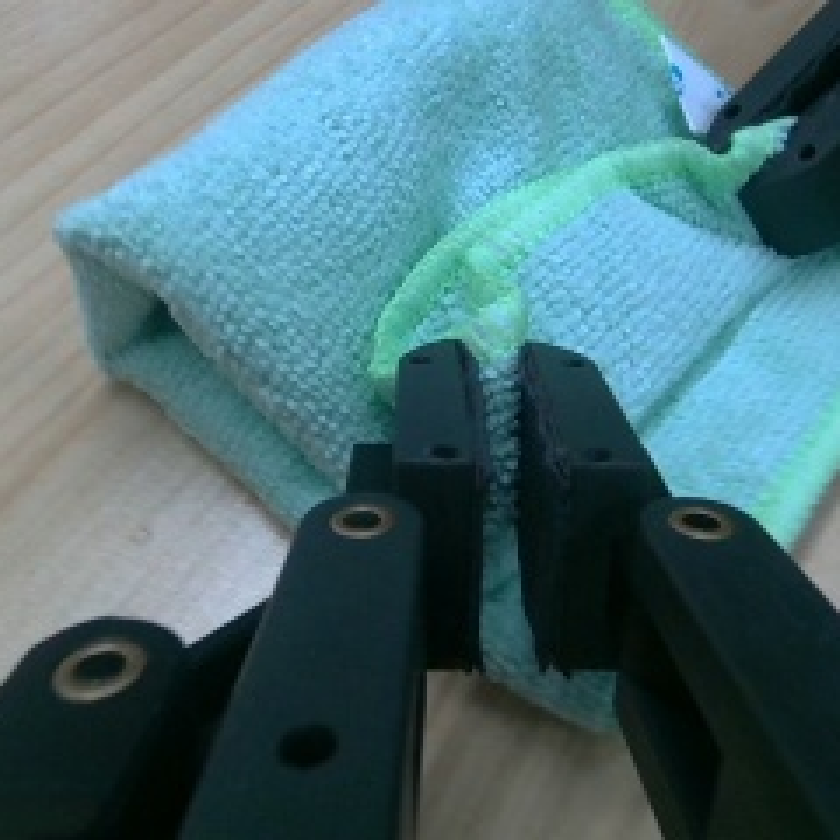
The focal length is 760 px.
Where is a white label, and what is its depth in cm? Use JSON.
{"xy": [701, 92], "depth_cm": 14.8}
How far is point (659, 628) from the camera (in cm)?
6.7
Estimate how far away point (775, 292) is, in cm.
13.6
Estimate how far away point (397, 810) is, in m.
0.047
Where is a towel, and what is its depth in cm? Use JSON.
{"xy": [460, 183], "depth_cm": 11.7}
